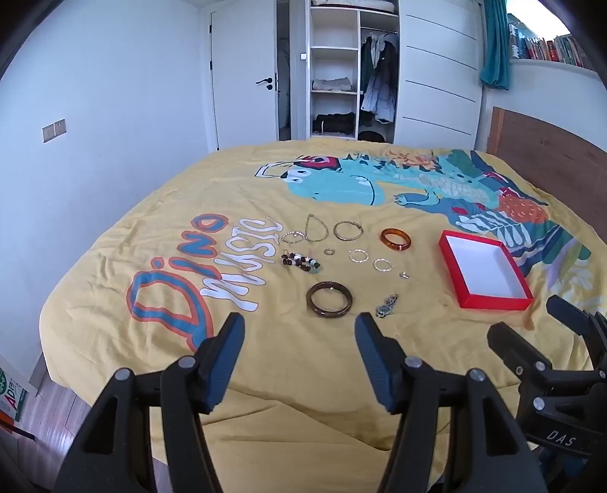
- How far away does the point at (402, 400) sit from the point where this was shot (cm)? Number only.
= 6.1
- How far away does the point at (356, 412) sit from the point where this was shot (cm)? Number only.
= 23.2
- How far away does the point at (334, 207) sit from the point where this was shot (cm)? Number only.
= 62.8
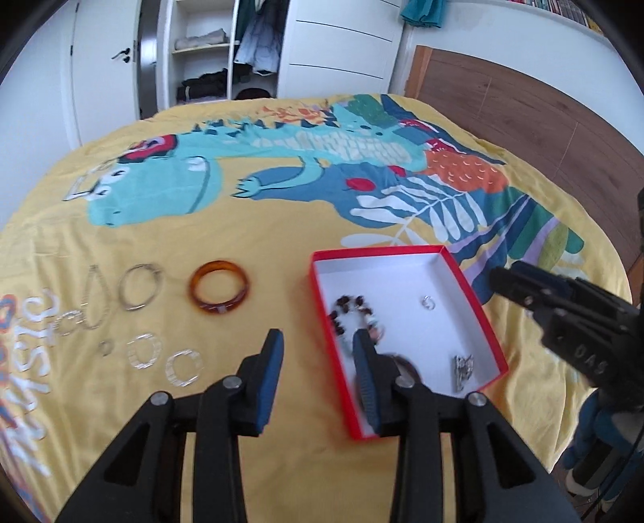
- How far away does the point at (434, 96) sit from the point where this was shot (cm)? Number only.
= 96.9
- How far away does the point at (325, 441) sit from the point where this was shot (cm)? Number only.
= 18.5
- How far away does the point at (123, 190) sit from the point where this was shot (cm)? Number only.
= 38.6
